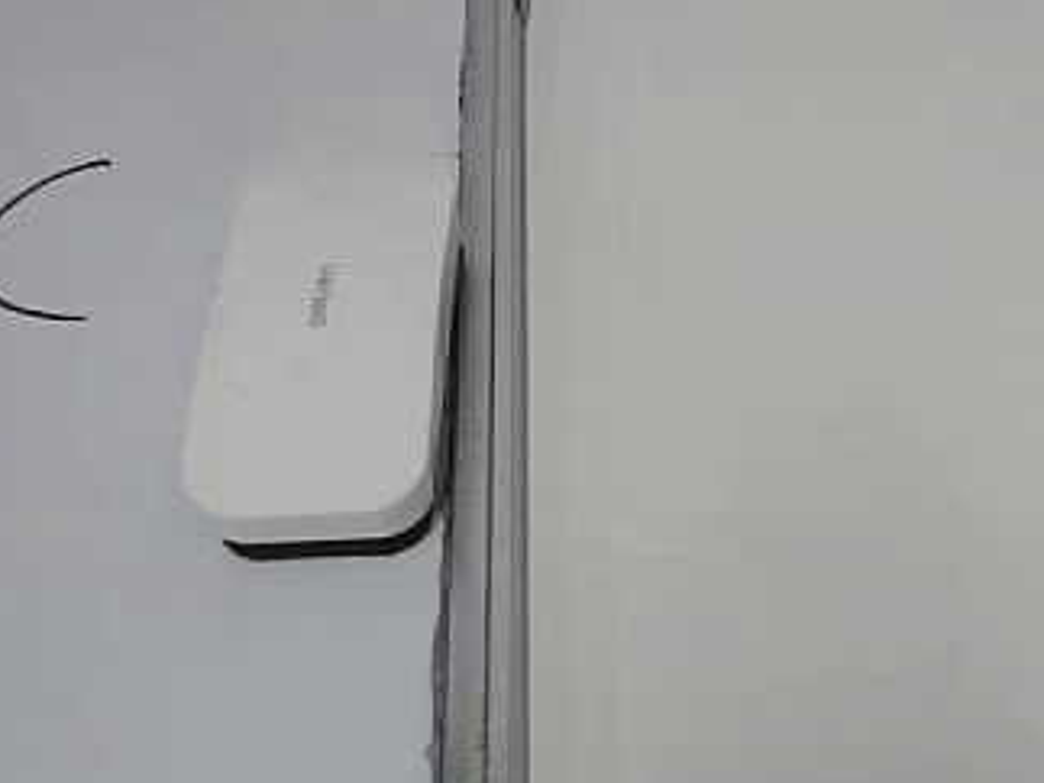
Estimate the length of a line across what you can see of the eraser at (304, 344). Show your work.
Actual span ≈ 6.3 cm
Opposite edges: (206, 338), (445, 355)
Span in pixels = √((445 − 206)² + (355 − 338)²) = 240 px
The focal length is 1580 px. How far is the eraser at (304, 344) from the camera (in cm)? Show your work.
Distance = focal length × actual span / span in pixels = 1580 × 6.3 / 240 = 41.5 cm
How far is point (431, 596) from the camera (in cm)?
37.6
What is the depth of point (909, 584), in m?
0.383
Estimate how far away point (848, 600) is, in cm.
38.1
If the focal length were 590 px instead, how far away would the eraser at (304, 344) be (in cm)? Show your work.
Distance = focal length × actual span / span in pixels = 590 × 6.3 / 240 = 15.5 cm
